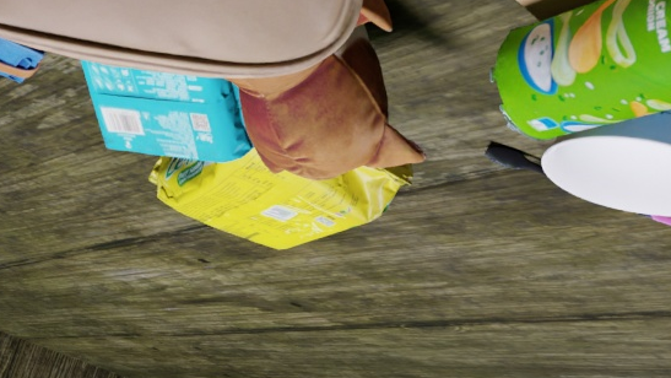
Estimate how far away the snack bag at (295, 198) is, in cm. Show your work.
Edge pixels: (149, 175), (392, 202)
Real size ≈ 21.2 cm
Size in the image = √((392 - 149)² + (202 - 175)²) = 244 px
Focal length ≈ 1130 px
Depth = focal length · real size / size in the image = 1130 · 21.2 / 244 = 98.2 cm
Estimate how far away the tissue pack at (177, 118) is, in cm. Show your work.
Edge pixels: (82, 62), (250, 149)
Real size ≈ 14.2 cm
Size in the image = √((250 - 82)² + (149 - 62)²) = 189 px
Depth = focal length · real size / size in the image = 1130 · 14.2 / 189 = 84.9 cm
